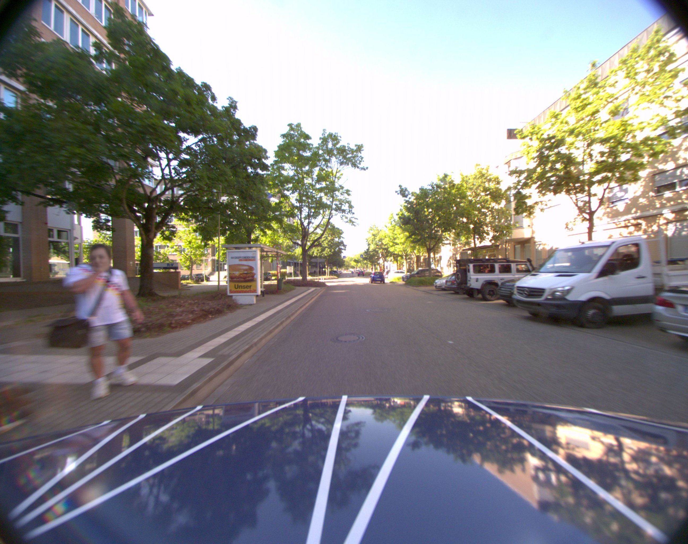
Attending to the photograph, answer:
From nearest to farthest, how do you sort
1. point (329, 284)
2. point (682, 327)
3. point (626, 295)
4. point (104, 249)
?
1. point (682, 327)
2. point (626, 295)
3. point (329, 284)
4. point (104, 249)

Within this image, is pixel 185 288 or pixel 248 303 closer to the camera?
pixel 248 303

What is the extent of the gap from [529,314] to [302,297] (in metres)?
10.4

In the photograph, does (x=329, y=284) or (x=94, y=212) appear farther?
(x=329, y=284)

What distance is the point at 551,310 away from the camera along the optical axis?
249 inches

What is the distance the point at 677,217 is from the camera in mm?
13226

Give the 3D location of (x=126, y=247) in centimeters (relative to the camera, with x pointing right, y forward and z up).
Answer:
(-1668, 1838, 207)

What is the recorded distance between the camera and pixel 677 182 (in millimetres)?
13308

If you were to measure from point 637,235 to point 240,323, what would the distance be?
2326 cm

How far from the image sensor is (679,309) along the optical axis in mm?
4279

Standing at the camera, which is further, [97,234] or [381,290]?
[381,290]

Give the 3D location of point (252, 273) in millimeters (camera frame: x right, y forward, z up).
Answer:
(-3778, 9875, 43)

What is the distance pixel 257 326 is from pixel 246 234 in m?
14.3

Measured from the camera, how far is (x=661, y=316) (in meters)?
4.52

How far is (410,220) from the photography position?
20451 millimetres

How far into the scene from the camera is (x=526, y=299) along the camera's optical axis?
701 cm

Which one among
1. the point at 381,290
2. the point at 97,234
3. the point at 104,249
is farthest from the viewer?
the point at 104,249

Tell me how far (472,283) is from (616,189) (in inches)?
572

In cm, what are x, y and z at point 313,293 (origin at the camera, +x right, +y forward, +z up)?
(-215, 1625, -128)

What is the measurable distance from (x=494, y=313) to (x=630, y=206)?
49.5ft

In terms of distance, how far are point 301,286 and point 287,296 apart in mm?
7566

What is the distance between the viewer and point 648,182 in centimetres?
1444

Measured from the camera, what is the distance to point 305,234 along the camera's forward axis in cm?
2357
